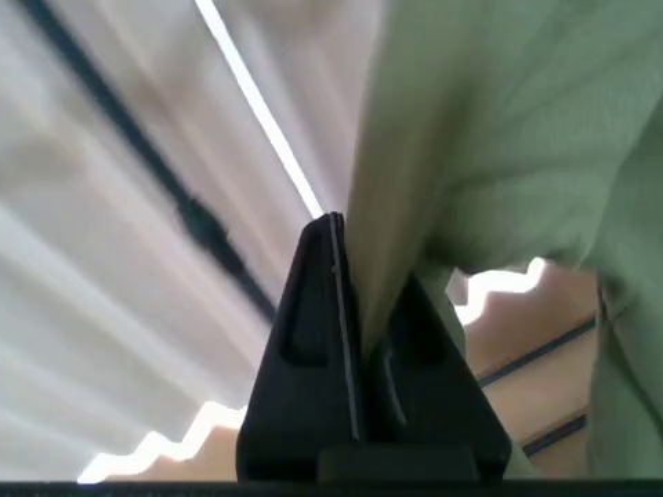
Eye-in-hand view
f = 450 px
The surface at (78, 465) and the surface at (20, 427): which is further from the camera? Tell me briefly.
The surface at (78, 465), I'd say.
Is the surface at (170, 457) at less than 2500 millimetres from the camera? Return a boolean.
True
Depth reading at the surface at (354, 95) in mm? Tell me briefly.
Maybe 525 millimetres.
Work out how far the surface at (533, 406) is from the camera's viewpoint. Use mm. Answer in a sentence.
Its depth is about 870 millimetres.
